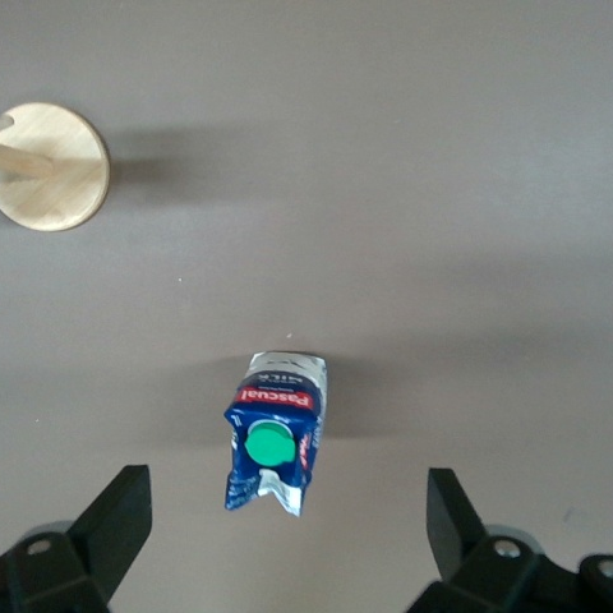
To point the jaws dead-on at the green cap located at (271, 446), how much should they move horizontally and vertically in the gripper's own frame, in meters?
0.024m to the left, 0.049m down.
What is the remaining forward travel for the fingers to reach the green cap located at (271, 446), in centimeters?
18.1cm.
